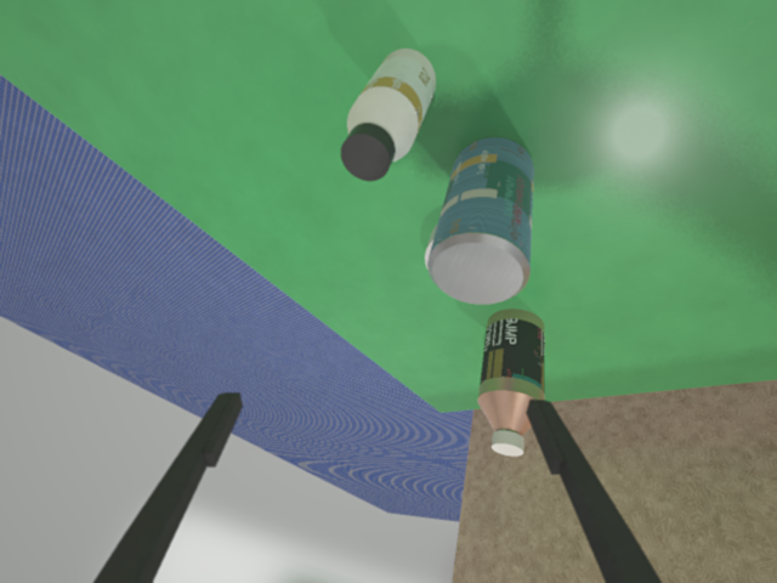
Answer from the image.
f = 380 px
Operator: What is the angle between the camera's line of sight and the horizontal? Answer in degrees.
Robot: Approximately 38 degrees.
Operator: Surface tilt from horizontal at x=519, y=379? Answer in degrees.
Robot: Approximately 90 degrees.
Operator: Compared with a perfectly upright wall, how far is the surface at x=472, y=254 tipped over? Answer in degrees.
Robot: Approximately 90 degrees.
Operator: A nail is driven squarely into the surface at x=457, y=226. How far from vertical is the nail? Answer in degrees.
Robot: Approximately 90 degrees.
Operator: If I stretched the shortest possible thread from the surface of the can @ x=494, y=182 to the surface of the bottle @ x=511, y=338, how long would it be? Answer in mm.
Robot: Approximately 151 mm.
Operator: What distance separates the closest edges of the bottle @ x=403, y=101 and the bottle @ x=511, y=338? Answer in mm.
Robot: Approximately 252 mm.
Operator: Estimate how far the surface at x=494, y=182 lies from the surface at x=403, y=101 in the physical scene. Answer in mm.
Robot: Approximately 80 mm.
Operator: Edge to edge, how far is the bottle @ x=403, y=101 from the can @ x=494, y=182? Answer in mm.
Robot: Approximately 45 mm.
